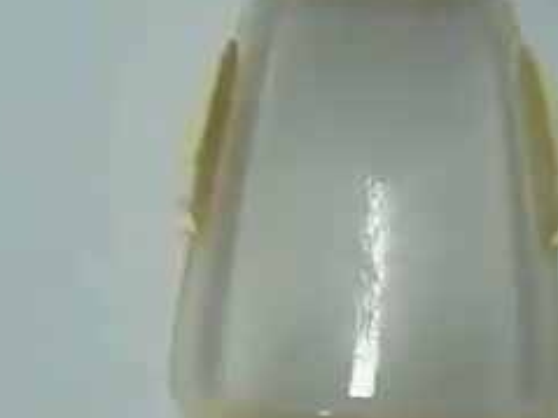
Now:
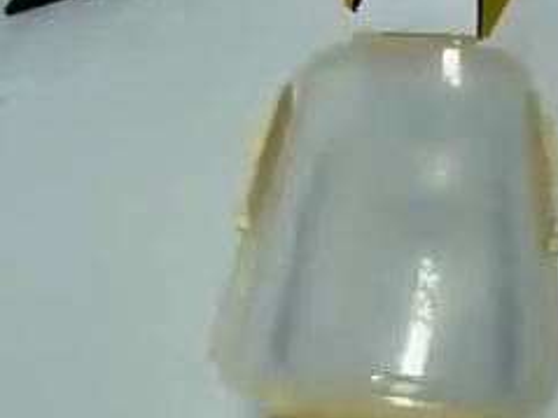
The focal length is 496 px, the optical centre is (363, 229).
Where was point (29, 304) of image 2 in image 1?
out of view
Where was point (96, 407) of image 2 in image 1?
out of view
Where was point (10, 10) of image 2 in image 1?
out of view
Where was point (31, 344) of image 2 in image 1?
out of view
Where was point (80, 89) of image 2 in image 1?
out of view
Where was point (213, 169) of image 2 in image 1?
out of view
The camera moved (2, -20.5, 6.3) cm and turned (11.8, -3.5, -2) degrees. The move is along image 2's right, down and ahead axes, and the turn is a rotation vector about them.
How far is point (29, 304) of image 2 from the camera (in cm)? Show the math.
Match in image 1: out of view, so can't triangulate
Estimated depth ≈ 23.6 cm
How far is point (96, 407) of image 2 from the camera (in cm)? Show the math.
Match in image 1: out of view, so can't triangulate
Estimated depth ≈ 20.2 cm
